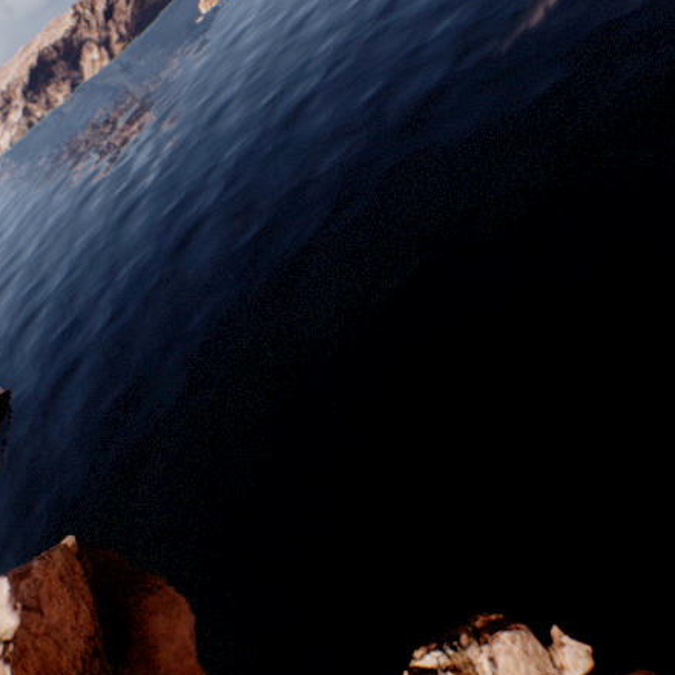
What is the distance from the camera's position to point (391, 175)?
4232cm

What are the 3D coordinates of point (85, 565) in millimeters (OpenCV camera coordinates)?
(-16154, 14479, 31134)

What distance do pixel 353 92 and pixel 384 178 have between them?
59.9ft

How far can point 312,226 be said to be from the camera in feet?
145

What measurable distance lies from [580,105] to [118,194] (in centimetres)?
6603

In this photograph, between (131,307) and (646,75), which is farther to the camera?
(131,307)

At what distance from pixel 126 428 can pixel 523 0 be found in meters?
53.9

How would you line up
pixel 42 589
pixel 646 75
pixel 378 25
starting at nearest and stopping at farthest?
pixel 42 589, pixel 646 75, pixel 378 25

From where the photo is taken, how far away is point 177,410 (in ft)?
129

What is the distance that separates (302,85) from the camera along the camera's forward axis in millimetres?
63244

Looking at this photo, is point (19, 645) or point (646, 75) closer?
point (19, 645)

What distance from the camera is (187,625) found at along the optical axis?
28.0 m

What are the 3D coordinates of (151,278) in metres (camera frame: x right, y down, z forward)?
(-20.91, -6.70, 54.63)

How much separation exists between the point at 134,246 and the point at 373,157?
3393cm

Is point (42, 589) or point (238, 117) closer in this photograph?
point (42, 589)

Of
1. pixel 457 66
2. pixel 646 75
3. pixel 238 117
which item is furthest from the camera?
pixel 238 117

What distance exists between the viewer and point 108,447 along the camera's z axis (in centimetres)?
4128

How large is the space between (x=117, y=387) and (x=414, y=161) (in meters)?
33.7

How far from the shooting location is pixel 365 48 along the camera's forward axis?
59.6 m

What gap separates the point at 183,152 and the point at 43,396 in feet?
131

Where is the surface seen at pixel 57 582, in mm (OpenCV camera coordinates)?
(-15942, 13841, 27684)

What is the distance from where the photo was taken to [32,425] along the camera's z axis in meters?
49.7

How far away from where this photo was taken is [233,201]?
5474 cm
